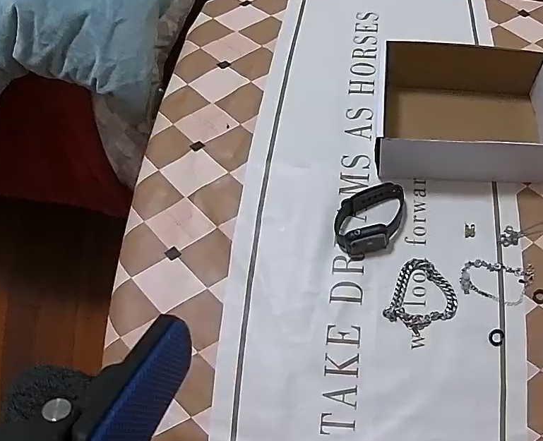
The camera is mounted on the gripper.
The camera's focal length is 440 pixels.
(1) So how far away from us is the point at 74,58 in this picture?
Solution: 0.469 m.
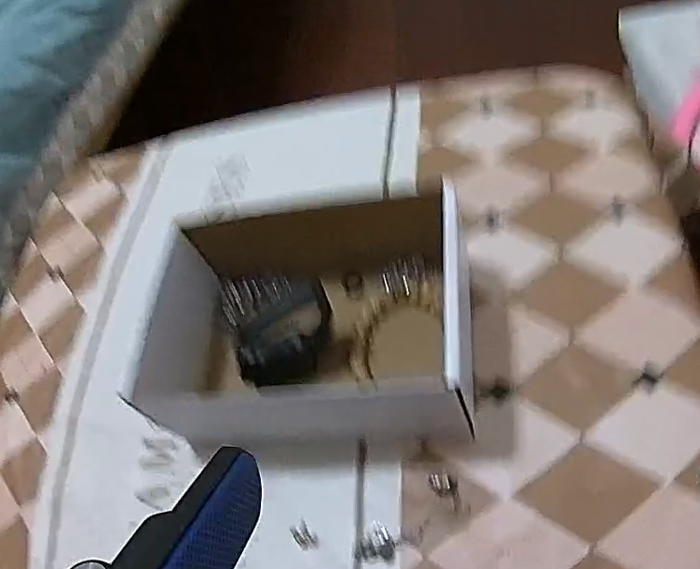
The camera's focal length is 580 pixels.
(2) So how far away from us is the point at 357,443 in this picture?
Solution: 0.316 m.
